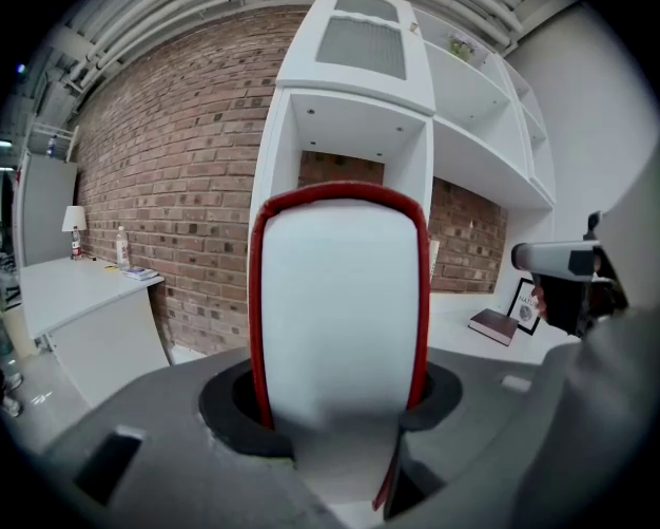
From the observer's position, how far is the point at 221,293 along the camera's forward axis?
57.0cm

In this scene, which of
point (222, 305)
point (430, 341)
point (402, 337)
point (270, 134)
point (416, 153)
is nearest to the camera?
point (402, 337)

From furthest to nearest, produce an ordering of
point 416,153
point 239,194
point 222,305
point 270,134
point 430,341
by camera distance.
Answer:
point 222,305 > point 239,194 > point 430,341 > point 416,153 > point 270,134

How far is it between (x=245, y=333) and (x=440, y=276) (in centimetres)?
87.9

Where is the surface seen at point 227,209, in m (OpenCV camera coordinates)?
(-0.379, -0.201, 0.512)

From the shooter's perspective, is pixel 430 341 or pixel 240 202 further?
pixel 240 202

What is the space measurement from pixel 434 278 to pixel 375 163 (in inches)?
20.66

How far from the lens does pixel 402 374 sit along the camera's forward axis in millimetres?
50

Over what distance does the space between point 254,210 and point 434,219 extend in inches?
25.30

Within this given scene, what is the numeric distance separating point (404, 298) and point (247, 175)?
0.64 meters

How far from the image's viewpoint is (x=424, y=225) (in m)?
0.05

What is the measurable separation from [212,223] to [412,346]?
0.69 m

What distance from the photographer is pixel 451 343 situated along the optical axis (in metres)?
0.36

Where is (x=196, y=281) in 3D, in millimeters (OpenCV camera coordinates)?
(-560, 72, 556)

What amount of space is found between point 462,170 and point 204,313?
1111 mm

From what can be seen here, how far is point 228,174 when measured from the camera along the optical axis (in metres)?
0.49

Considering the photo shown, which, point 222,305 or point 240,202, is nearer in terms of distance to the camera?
point 240,202

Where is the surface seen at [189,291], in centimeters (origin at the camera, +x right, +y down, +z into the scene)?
(-61.7, 12.2, 56.3)

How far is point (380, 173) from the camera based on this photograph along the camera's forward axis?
20.22 inches

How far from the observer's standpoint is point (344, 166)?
50.3cm

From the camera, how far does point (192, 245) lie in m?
0.53

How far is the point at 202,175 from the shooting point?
0.48 meters

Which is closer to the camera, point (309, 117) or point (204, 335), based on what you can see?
point (309, 117)
